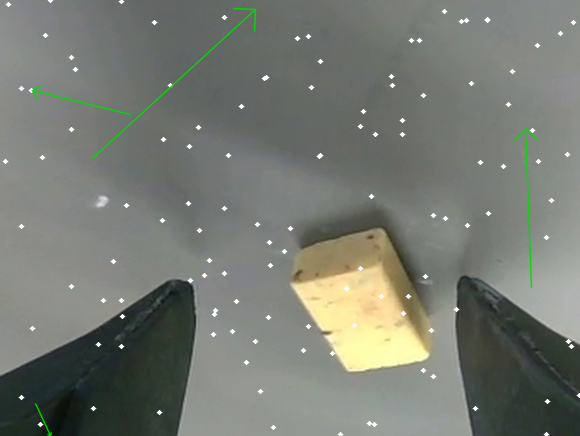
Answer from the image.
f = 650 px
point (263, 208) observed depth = 5.7 in
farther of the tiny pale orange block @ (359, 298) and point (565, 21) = The tiny pale orange block @ (359, 298)
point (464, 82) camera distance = 4.6 in
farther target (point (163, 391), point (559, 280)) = Point (559, 280)
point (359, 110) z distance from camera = 4.9 in
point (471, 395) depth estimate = 5.1 in
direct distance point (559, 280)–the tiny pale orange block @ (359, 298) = 1.8 in
